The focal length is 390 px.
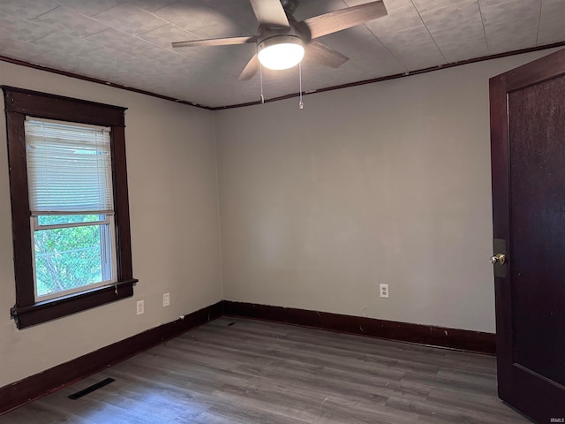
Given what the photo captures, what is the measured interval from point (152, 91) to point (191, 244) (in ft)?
4.98

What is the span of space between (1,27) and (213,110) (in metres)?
2.34

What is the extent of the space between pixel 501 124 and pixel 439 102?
96cm

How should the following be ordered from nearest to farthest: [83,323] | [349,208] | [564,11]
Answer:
1. [564,11]
2. [83,323]
3. [349,208]

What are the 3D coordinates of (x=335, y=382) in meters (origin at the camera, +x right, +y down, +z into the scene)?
(0.37, 1.19, 2.74)

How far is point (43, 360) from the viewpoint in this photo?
2.75m

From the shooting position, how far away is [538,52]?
2.82 meters

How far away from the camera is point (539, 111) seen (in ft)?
6.94

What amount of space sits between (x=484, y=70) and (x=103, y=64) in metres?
2.82

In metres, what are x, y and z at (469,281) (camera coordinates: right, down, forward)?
(1.49, 0.55, 3.15)

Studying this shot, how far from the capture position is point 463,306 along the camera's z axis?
3.18m

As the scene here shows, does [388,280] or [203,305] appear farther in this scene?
[203,305]

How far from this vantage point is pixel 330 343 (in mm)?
3479

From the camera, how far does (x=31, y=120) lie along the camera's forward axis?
2.73 m

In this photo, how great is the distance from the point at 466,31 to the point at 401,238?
1668mm

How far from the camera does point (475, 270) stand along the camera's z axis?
10.2 ft

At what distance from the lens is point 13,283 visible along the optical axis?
2604mm

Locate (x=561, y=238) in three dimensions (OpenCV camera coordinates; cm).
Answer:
(144, 13, 204)

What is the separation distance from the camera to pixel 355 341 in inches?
137

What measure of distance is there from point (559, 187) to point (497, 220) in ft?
1.33

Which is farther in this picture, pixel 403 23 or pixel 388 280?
pixel 388 280

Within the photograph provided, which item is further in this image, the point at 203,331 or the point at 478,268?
the point at 203,331

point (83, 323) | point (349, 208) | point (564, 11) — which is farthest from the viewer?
point (349, 208)
